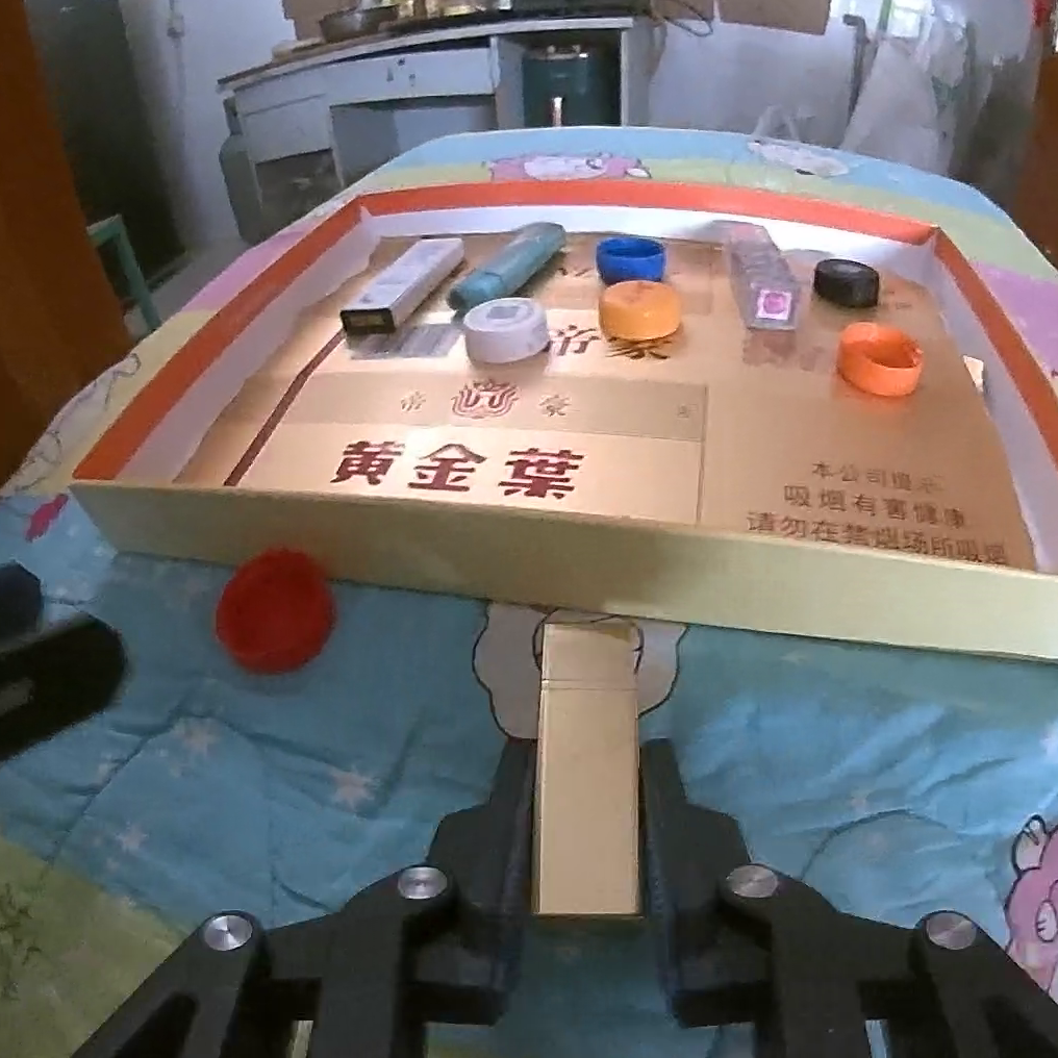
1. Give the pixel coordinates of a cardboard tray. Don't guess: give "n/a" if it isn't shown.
(605, 571)
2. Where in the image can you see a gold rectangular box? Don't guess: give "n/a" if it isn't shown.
(585, 681)
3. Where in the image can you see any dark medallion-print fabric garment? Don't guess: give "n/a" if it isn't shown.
n/a
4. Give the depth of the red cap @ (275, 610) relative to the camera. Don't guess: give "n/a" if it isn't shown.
146 mm
